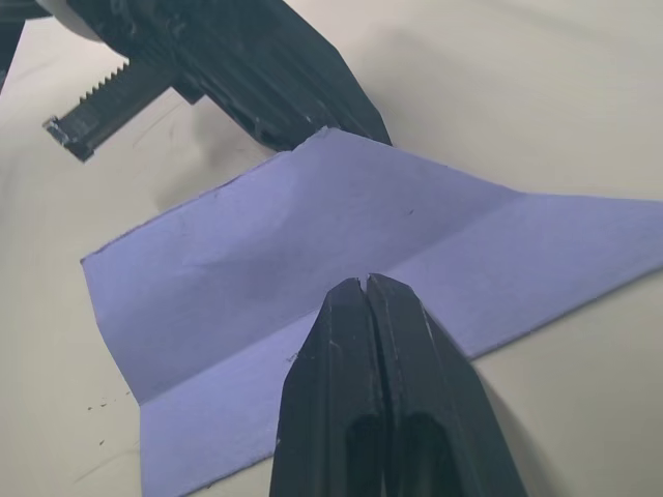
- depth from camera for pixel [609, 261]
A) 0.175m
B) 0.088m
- B)
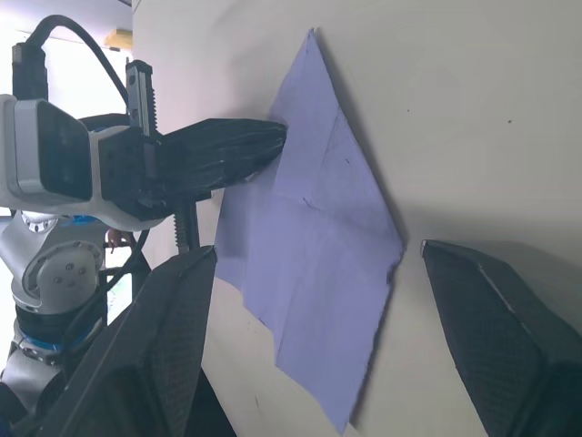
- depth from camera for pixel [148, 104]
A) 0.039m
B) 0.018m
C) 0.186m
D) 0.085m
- C)
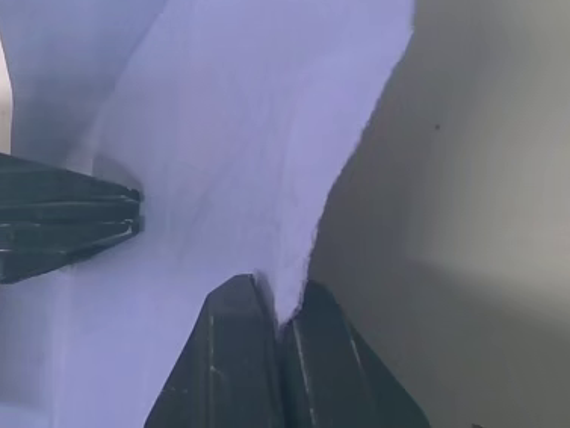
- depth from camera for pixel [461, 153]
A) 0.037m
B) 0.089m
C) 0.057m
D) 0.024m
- B)
